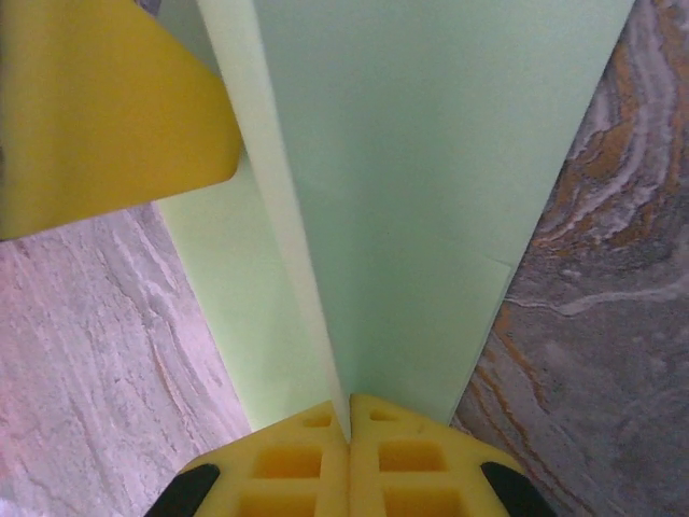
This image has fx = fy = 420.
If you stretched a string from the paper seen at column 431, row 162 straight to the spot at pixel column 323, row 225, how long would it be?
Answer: 2.7 cm.
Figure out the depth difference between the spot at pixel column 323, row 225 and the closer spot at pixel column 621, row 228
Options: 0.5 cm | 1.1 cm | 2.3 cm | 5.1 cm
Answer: 2.3 cm
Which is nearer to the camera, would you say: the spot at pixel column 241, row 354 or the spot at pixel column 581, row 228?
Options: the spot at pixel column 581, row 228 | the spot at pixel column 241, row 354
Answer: the spot at pixel column 581, row 228
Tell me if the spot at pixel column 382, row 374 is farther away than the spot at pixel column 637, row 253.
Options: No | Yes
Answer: Yes
